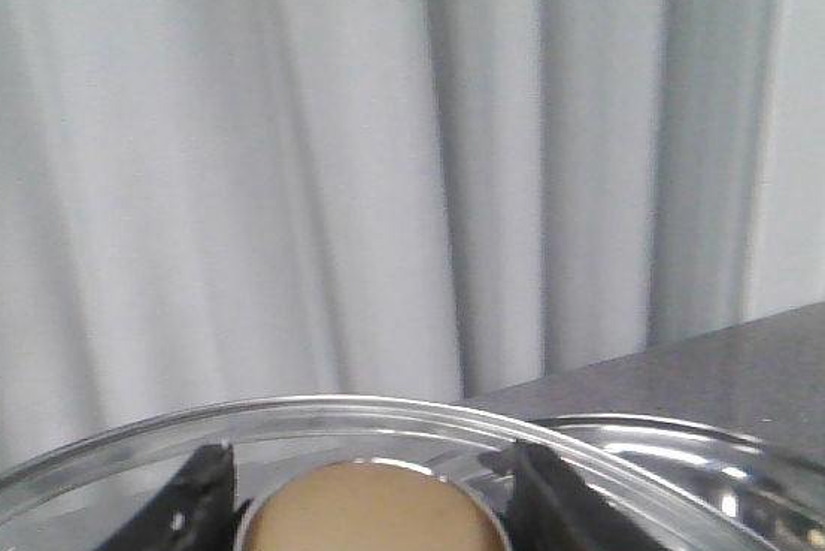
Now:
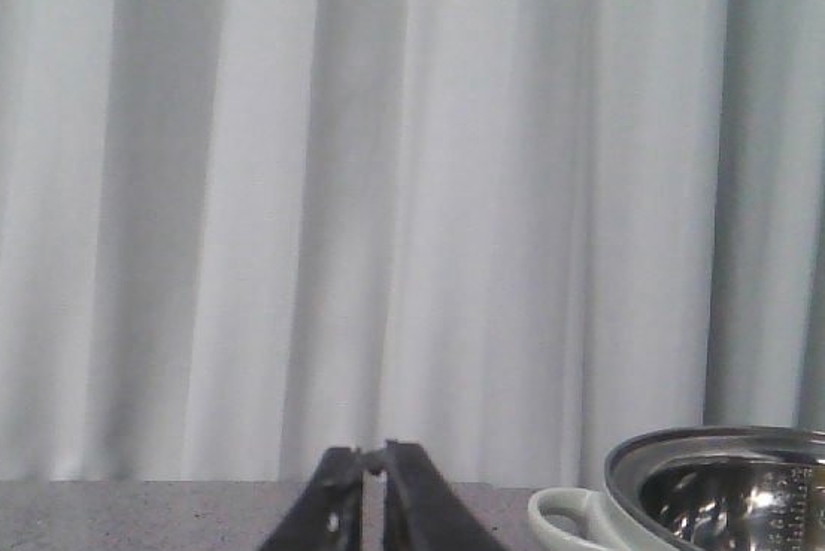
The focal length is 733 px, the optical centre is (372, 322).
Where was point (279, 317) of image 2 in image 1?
out of view
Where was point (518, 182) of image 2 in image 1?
[211, 109]
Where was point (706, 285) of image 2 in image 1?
[444, 199]
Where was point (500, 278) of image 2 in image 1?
[213, 232]
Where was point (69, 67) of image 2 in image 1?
out of view
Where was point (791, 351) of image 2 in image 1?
[533, 252]
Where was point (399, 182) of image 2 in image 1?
[51, 125]
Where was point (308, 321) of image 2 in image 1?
out of view
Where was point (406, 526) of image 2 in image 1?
on the gripper
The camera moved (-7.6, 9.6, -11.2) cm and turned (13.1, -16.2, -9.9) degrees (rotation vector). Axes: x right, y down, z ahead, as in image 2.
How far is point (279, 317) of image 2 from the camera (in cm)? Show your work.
In image 1: out of view, so can't triangulate
Estimated depth ≈ 67.8 cm
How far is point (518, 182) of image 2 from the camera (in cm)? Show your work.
In image 1: (211, 109)
Lens distortion: small
Without the rotation = (211, 109) rotated by (-13.1, 16.2, 9.9) degrees = (446, 279)
Parallax in y = 279 − 182 = 97 px
Pixels from centre = 279 − 322 = -43 px
Depth = (focal length × move down − pixels from centre × move ahead) ÷ parallax = (733 × 9.6 − (-43) × (-11.2)) ÷ 97 = (7036.8 − 481.6) ÷ 97 = 6555.2 ÷ 97 = 67.6 cm
